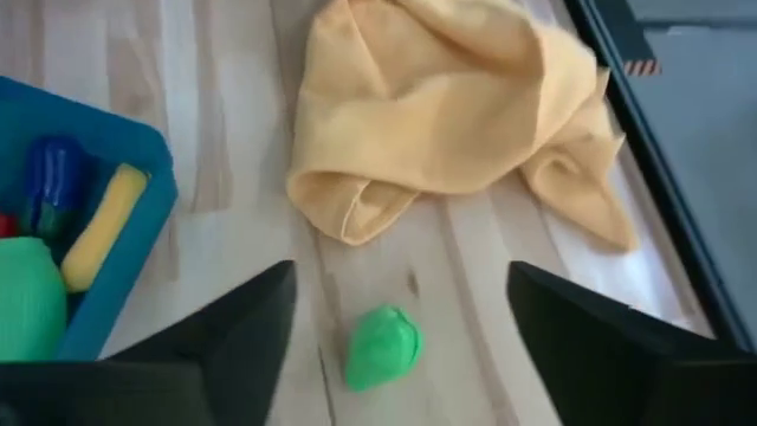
[request] In which direction and by how much should the end effector translate sideways to align with the purple eggplant @ (52, 178)? Tell me briefly.
[reply] 221 millimeters to the left, approximately.
[request] How much lateral travel brings the tool tip in line with the yellow banana @ (105, 225)? Tell me briefly.
[reply] Just about 188 millimeters to the left.
